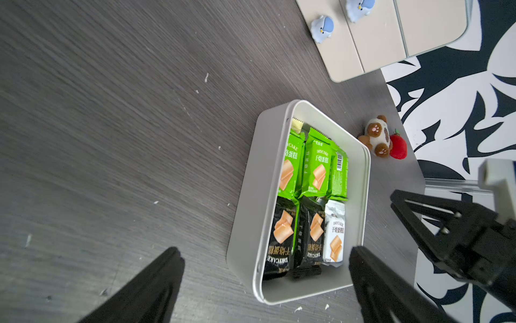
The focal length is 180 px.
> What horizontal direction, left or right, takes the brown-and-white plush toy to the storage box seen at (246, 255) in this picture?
Left
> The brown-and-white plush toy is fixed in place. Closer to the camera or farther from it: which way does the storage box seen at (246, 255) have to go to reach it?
Farther
